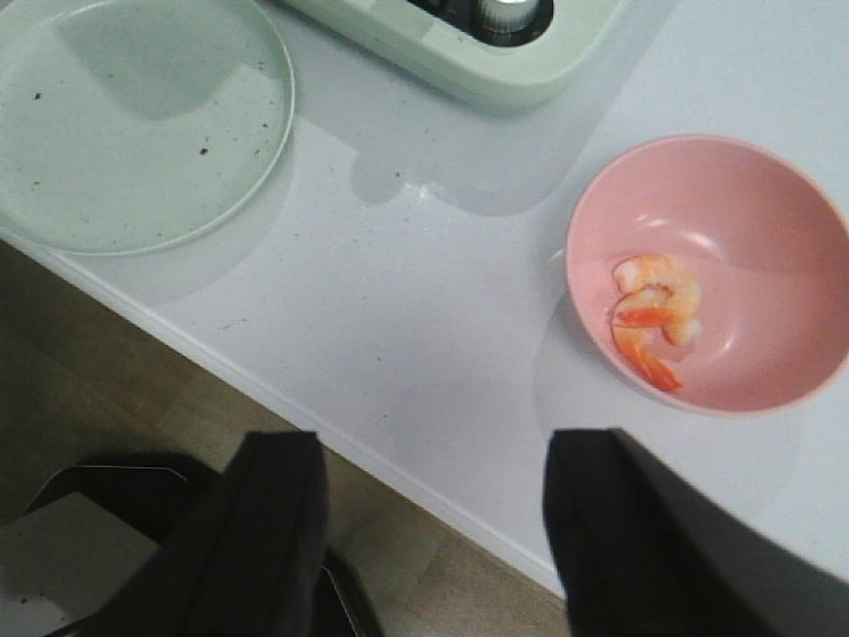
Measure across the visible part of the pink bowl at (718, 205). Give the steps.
Actual span ~ 13.0 cm
Edges: (707, 136), (707, 412)
Span in the image = 412 - 136 = 276 px
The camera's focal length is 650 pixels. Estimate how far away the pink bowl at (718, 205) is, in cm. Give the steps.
Depth = focal length * actual span / span in the image = 650 * 13.0 / 276 = 30.6 cm
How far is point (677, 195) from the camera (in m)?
0.334
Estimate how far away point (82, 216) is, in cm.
35.0
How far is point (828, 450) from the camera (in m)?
0.330
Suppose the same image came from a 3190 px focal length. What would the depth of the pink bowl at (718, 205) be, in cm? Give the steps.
Depth = focal length * actual span / span in the image = 3190 * 13.0 / 276 = 150.3 cm
